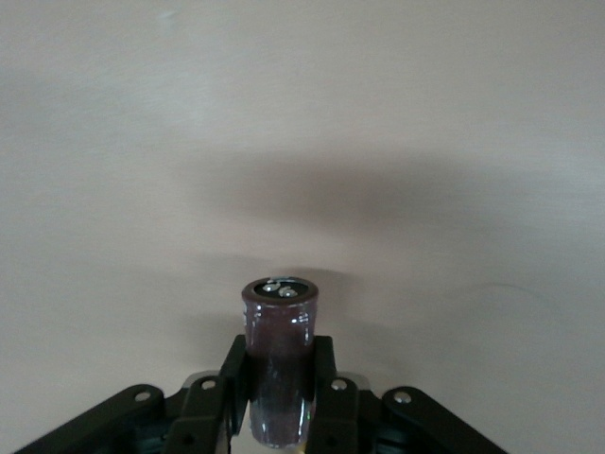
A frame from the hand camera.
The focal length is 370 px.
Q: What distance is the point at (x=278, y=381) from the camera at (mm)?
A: 138 mm.
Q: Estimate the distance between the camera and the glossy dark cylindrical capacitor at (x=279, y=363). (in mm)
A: 136 mm.
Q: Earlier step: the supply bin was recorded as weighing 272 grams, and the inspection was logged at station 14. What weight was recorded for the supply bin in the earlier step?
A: The supply bin was recorded as weighing 272 grams.
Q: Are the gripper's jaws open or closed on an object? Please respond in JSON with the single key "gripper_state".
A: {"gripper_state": "closed on an object"}
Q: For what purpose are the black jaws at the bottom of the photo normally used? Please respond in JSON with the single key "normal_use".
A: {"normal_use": "grasping and holding objects"}
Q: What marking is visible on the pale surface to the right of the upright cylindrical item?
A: A faint, thin curved line
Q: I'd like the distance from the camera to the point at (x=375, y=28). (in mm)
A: 155 mm.
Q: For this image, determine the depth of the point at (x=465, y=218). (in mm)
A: 170 mm.
